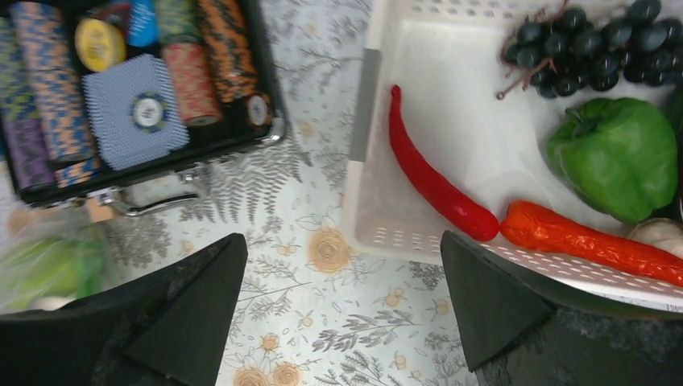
- I want to know how far the chili at (435, 184) is from the camera. Tell me briefly.
- 29.8 centimeters or so.
- Figure out whether the point at (418, 86) or the point at (192, 338) is nearer the camera. Answer in a sentence.
- The point at (192, 338) is in front.
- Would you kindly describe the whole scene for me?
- A white bin holding dark grapes, a green pepper, a red chili and an orange carrot-shaped item sits on the right, on a pale surface with a floral pattern. At the upper left is a black case containing patterned cylinders and a blue-grey patterned item, with something green in clear plastic below it. Two dark gripper fingers reach in from the bottom of the view.
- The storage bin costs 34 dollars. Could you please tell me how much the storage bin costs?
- The storage bin costs 34 dollars.
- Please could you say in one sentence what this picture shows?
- The picture shows a gripper's view of a white bin of fruit and vegetable items beside an open black case of patterned objects on a floral surface.
- Give me the direct distance from the chili at (435, 184) to the point at (374, 305). Answer in a sentence.
- I get 13.4 centimeters.
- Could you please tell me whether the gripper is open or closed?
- The gripper is open.
